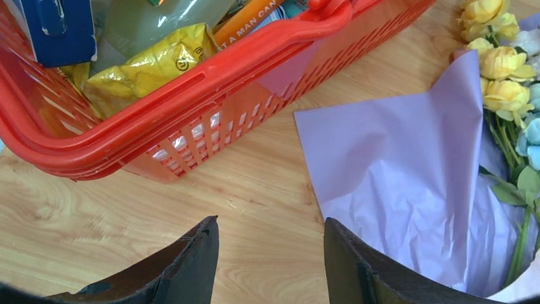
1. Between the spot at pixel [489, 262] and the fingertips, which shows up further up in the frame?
the fingertips
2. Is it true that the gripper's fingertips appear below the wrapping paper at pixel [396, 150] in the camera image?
yes
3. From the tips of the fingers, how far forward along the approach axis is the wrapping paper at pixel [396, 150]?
0.210 m
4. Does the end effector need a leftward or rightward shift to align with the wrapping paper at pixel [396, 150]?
right
